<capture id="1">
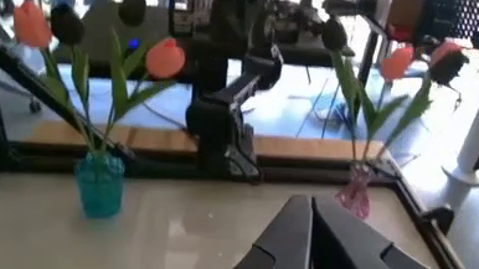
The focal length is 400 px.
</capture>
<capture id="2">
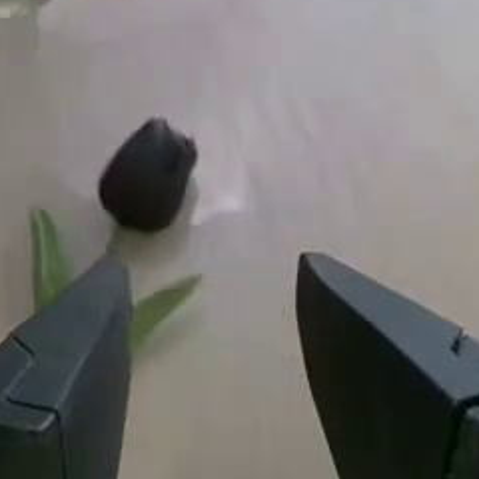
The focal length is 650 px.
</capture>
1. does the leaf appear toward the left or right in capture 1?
Left
